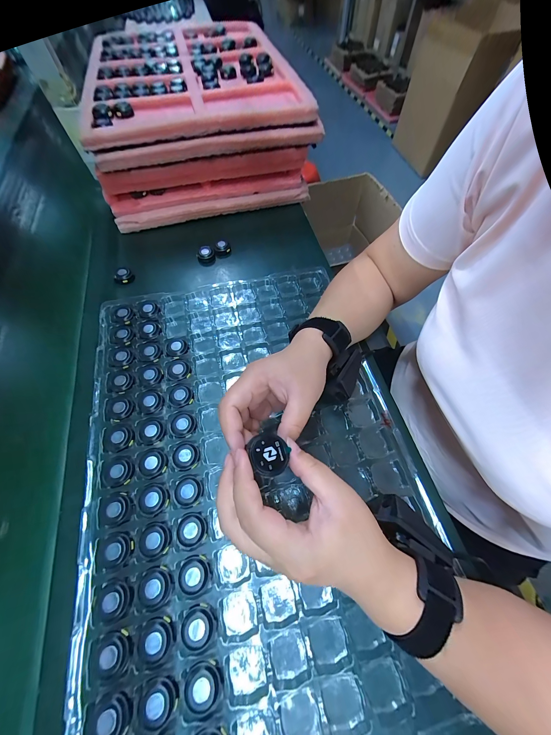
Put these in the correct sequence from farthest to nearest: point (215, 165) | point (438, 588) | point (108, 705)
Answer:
point (215, 165) > point (108, 705) > point (438, 588)

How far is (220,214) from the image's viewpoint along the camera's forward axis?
1.665 feet

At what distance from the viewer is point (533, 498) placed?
0.691ft

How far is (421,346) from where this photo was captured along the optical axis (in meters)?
0.307

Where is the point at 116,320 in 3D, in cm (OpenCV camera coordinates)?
(-23.4, -7.0, 37.9)

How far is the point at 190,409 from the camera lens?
0.318 meters

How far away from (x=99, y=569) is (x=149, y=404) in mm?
164

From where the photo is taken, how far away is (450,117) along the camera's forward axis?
60.33 inches

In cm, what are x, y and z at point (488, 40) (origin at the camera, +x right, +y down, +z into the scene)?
(107.6, -164.9, 129.4)

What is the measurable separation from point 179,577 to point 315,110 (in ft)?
2.198

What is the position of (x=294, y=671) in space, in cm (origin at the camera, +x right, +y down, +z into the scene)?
(1.6, 26.0, 22.0)

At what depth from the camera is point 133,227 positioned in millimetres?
484

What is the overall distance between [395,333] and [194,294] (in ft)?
1.334

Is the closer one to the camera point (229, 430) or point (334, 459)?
point (229, 430)

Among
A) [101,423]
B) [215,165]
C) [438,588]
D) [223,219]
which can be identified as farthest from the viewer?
[223,219]

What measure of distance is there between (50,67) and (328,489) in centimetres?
80.3

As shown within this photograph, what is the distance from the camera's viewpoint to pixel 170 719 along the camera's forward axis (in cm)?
20.1

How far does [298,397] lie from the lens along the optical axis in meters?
0.214

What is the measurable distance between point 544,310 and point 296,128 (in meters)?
0.470

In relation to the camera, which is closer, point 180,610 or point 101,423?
point 180,610

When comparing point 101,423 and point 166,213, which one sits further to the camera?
point 166,213

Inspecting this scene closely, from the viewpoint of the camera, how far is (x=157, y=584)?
238mm

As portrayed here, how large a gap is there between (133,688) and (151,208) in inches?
25.02
